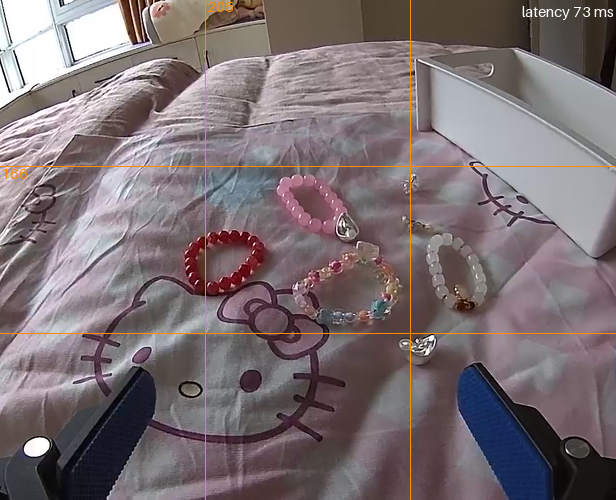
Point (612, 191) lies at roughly 8.6in from the camera.
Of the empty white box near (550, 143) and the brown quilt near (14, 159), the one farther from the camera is the brown quilt.
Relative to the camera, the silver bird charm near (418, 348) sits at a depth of 9.2in.
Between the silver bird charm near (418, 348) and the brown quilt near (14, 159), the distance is 35.8in.
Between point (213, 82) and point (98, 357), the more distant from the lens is point (213, 82).
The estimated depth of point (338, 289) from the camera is 10.8in.
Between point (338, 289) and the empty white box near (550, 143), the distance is 8.8in.
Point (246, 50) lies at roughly 63.6in from the camera.
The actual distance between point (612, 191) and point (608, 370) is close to 5.4in.
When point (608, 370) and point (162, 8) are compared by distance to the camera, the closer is point (608, 370).
